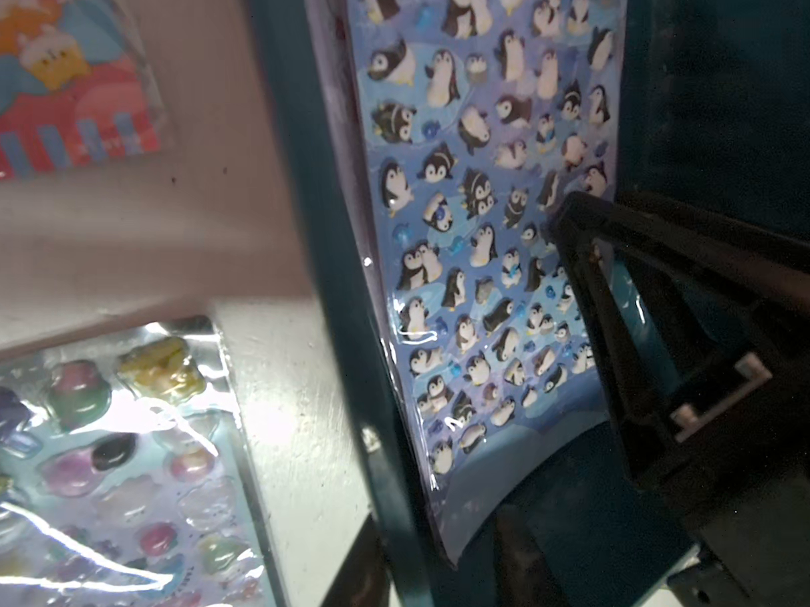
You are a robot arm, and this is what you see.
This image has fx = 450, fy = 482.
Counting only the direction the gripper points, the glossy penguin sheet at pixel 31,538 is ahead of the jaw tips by 0.8 centimetres.
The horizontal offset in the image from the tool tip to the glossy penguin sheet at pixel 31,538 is 9.8 centimetres to the left.
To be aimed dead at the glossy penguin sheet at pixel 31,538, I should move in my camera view down.
